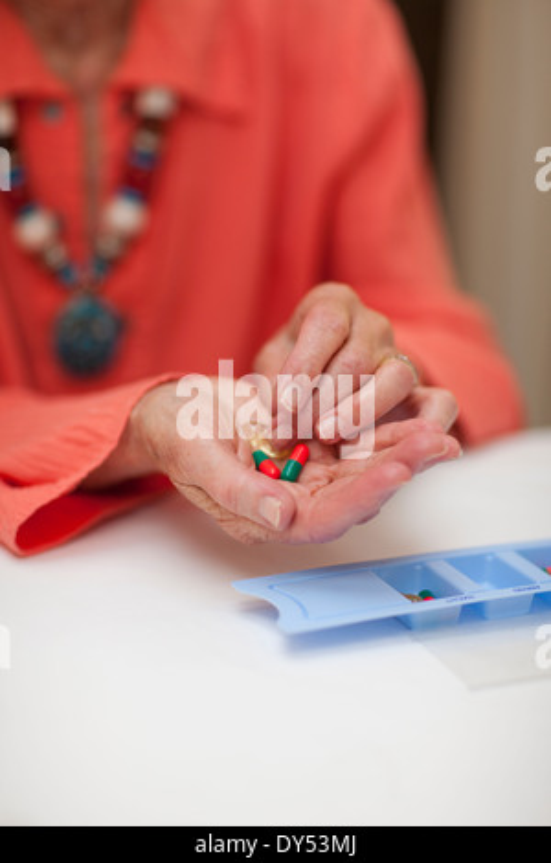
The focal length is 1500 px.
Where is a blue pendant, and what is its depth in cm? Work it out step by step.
Pixel: (87, 336)
Edge pixels: (81, 377), (94, 296)
Apparent size = sqrt((94 - 81)^2 + (377 - 296)^2) = 82 px
Actual size ≈ 5.0 cm
Depth = focal length * actual size / apparent size = 1500 * 5.0 / 82 = 91.5 cm
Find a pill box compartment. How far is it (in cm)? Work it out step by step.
Pixel: (500, 582)
Edge pixels: (458, 557), (531, 603)
Apparent size = sqrt((531 - 458)^2 + (603 - 557)^2) = 86 px
Actual size ≈ 3.6 cm
Depth = focal length * actual size / apparent size = 1500 * 3.6 / 86 = 62.8 cm
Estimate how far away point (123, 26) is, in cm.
90.9
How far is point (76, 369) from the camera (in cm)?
92.4
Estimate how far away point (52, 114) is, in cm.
89.2
